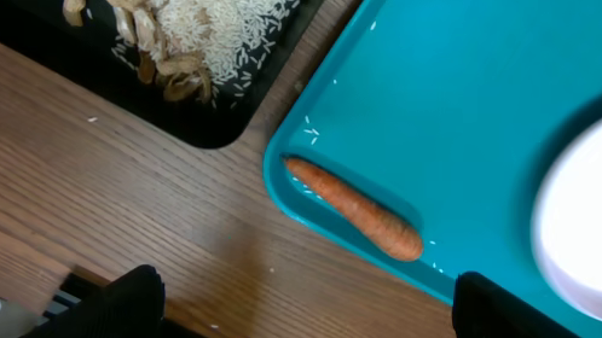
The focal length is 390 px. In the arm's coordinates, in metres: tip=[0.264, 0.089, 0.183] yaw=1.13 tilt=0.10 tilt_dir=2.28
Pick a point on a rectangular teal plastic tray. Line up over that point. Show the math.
Rectangular teal plastic tray: pixel (516, 21)
Spot straight below the gripper: (298, 102)
Offset right in the image ≈ 0.144 m
Offset up in the image ≈ 0.054 m
Image right, in the arm's axes = (cos(yaw), sin(yaw)) = (cos(1.13), sin(1.13)) = (0.427, 0.904)
Image up, in the arm's axes = (-sin(yaw), cos(yaw)) = (-0.904, 0.427)
Move = offset right · image right + offset up · image up = 0.144 · (0.427, 0.904) + 0.054 · (-0.904, 0.427) = (0.013, 0.153) m
New position = tip + move = (0.264, 0.089) + (0.013, 0.153) = (0.277, 0.242) m
Distance to move = √(0.013² + 0.153²) = 0.154 m
Lined up to begin with (within 0.02 m)? 0.154 ≥ 0.02, so no
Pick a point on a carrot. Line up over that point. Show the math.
Carrot: pixel (382, 226)
Spot straight below the gripper: (298, 102)
Offset right in the image ≈ 0.061 m
Offset up in the image ≈ -0.090 m
Image right, in the arm's axes = (cos(yaw), sin(yaw)) = (cos(1.13), sin(1.13)) = (0.427, 0.904)
Image up, in the arm's axes = (-sin(yaw), cos(yaw)) = (-0.904, 0.427)
Move = offset right · image right + offset up · image up = 0.061 · (0.427, 0.904) + (-0.090) · (-0.904, 0.427) = (0.107, 0.017) m
New position = tip + move = (0.264, 0.089) + (0.107, 0.017) = (0.371, 0.106) m
Distance to move = √(0.107² + 0.017²) = 0.108 m
Lined up to begin with (within 0.02 m)? 0.108 ≥ 0.02, so no
